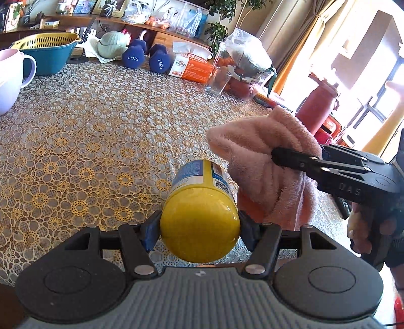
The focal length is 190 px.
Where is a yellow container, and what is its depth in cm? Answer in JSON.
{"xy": [199, 218], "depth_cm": 11.2}
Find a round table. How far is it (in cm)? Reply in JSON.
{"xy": [88, 131], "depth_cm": 23.6}
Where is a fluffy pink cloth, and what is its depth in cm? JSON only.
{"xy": [265, 165], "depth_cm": 18.4}
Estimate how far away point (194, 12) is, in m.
1.325
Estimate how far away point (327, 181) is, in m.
0.138
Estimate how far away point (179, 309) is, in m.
0.042
